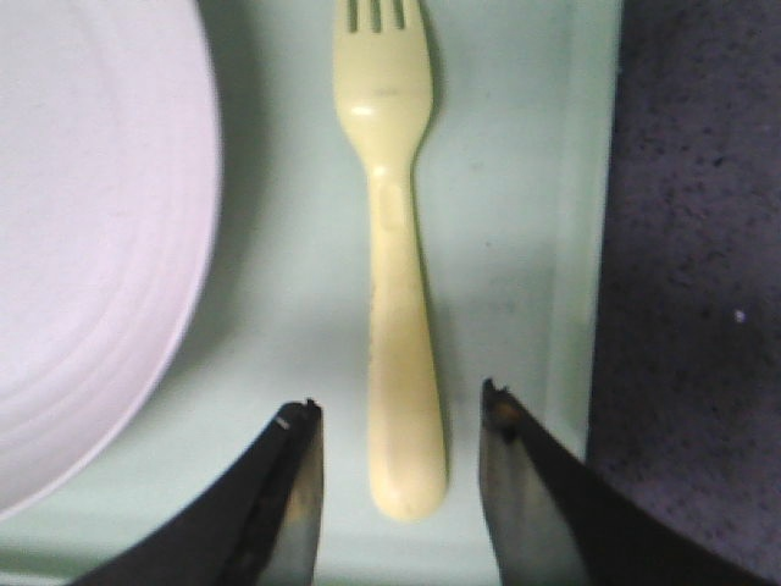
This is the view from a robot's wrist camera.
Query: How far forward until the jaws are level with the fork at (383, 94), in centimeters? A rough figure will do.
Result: Still 7 centimeters.
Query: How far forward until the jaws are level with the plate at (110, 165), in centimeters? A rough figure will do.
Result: Still 8 centimeters.
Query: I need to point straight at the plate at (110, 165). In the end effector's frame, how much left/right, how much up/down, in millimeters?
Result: It's 84 millimeters to the left and 40 millimeters up.
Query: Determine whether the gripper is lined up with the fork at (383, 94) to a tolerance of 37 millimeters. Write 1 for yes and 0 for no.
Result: 0
